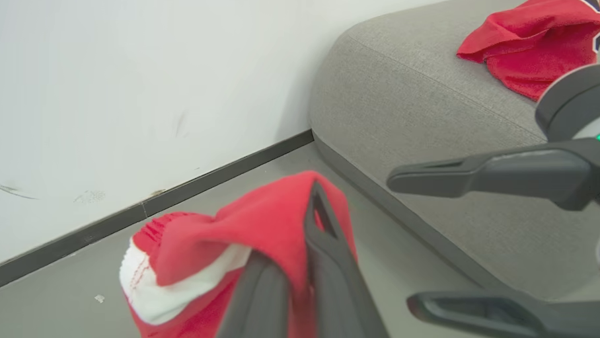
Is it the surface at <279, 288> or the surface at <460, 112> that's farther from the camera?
The surface at <460, 112> is further away.
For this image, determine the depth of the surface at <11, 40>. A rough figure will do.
Estimated at 34 centimeters.
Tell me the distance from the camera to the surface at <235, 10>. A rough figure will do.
Depth: 48 centimeters.
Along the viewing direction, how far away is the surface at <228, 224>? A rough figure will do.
Its depth is about 9 centimeters.
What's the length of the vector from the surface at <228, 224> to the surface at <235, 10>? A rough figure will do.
Somewhere around 48 centimeters.
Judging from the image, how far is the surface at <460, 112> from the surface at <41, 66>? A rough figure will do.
Looks like 53 centimeters.
